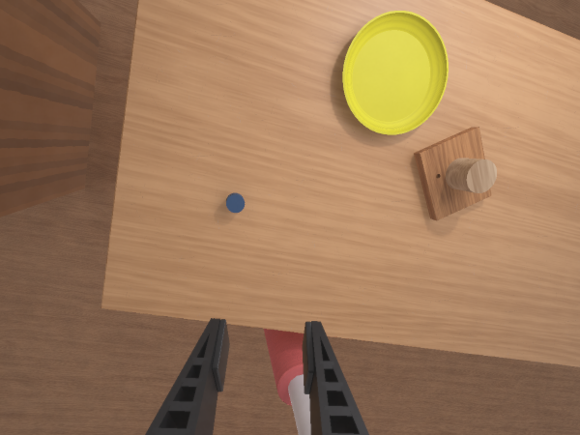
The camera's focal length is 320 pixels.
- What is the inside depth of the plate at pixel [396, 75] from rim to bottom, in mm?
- about 14 millimeters
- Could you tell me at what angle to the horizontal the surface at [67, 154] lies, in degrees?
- about 90°
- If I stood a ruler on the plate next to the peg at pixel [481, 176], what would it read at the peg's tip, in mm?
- about 45 millimeters
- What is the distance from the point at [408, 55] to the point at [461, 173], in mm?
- about 186 millimeters
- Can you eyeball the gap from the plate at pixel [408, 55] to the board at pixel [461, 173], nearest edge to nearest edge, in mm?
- about 38 millimeters
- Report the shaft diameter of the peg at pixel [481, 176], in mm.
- about 49 millimeters
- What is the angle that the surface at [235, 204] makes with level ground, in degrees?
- about 0°
